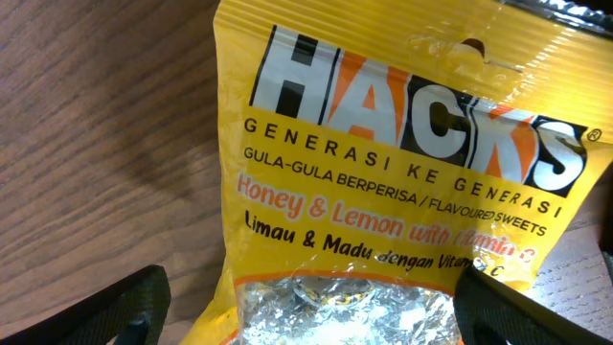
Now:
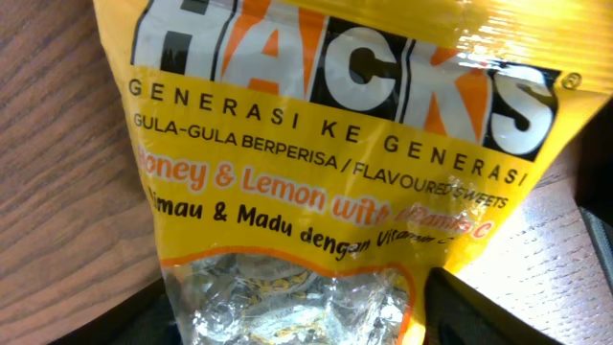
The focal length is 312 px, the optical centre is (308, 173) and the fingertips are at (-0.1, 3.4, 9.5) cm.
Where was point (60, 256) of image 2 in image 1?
[115, 263]
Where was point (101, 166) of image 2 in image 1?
[169, 185]
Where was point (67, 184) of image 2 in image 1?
[135, 198]
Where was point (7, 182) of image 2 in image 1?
[80, 193]
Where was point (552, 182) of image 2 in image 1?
[578, 227]
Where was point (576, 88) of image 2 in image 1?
[597, 140]
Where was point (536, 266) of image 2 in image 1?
[560, 303]
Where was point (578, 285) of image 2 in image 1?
[598, 323]
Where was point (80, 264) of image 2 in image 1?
[132, 271]
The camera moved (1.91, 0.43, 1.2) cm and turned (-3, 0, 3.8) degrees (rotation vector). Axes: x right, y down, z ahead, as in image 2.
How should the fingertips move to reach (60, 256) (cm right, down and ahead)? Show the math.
In image 1: (115, 263)
Lens distortion: small
With the camera's turn undone = (115, 263) rotated by (3, 0, -3.8) degrees = (124, 258)
Shift in x = 124 - 60 = 64 px
Pixels from centre = 124 - 308 = -184 px
Depth = (focal length × move right - pixels from centre × move ahead) / shift = (312 × 1.91 - (-184) × 1.2) / 64 = (595.92 - (-220.8)) / 64 = 816.72 / 64 = 12.8 cm
Right of the camera ≈ -10.3 cm
Down from the camera ≈ 3.5 cm
From the fingertips = (right, down, depth) - fingertips = (-10.3, 3.5, 12.8) - (-0.1, 3.4, 9.5) = (-10.2, 0.1, 3.3) cm
Is that point where the fingertips would close? no
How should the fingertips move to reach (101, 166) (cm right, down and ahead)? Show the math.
In image 1: (169, 185)
Lens distortion: small
With the camera's turn undone = (169, 185) rotated by (3, 0, -3.8) degrees = (170, 178)
Shift in x = 170 - 101 = 69 px
Pixels from centre = 170 - 308 = -138 px
Depth = (focal length × move right - pixels from centre × move ahead) / shift = (312 × 1.91 - (-138) × 1.2) / 69 = (595.92 - (-165.6)) / 69 = 761.52 / 69 = 11.0 cm
Right of the camera = (x - centre x) × depth / focal length = (101 - 308) × 11.0 / 312 = -7.3 cm
Down from the camera = (y - centre y) × depth / focal length = (166 - 173) × 11.0 / 312 = -0.2 cm
From the fingertips = (right, down, depth) - fingertips = (-7.3, -0.2, 11.0) - (-0.1, 3.4, 9.5) = (-7.2, -3.6, 1.5) cm
Is that point where the fingertips would close? no
